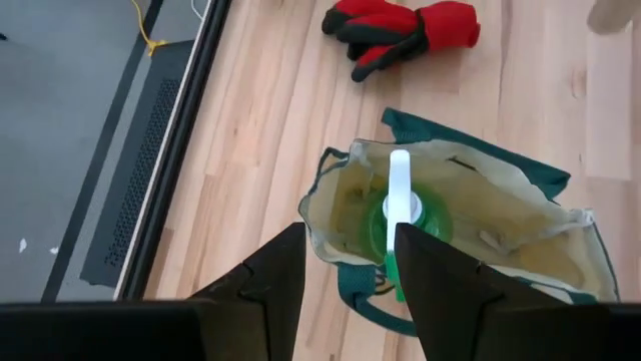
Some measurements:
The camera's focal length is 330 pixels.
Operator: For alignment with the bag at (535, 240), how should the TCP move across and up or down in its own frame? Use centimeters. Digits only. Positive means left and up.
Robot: (-14.8, -6.7)
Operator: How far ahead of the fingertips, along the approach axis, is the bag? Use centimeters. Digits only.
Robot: 11.6
